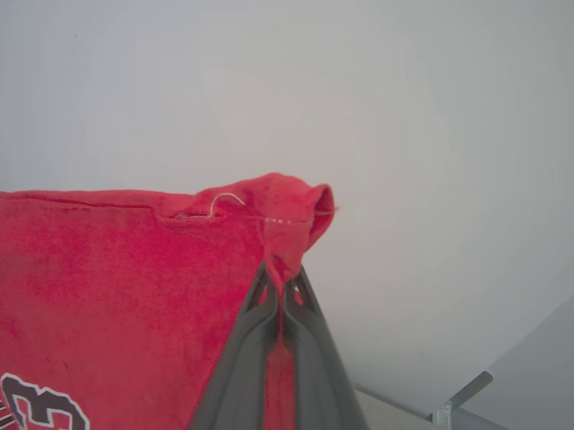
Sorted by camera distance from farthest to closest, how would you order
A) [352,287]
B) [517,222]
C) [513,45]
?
[352,287], [517,222], [513,45]

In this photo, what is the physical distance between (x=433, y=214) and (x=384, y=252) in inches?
3.83

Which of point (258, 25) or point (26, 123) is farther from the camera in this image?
point (26, 123)

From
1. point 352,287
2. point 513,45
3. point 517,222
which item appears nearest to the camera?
point 513,45

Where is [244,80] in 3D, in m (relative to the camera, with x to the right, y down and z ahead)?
(-0.054, -0.171, 0.373)

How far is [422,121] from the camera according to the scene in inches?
13.07

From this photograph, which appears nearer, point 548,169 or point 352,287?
point 548,169

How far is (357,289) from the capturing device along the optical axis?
0.516 metres

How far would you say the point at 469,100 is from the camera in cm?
31.1

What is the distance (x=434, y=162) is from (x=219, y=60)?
11.64 inches

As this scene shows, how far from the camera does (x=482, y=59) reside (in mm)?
296

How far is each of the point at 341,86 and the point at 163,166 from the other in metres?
0.329

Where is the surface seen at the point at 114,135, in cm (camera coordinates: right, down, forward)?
(-30.2, -14.0, 50.2)

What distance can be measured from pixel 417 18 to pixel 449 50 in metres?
0.046

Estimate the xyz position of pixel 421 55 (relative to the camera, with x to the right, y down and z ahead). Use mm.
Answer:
(138, -165, 306)

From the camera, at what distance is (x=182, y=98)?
418mm

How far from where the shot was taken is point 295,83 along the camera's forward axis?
353mm

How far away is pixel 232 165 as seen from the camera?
1.497 ft

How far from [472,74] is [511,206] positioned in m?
0.167

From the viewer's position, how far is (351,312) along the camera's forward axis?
54.6 centimetres

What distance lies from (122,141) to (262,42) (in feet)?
1.021

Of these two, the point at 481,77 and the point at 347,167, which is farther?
the point at 347,167

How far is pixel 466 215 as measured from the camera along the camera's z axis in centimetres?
38.4
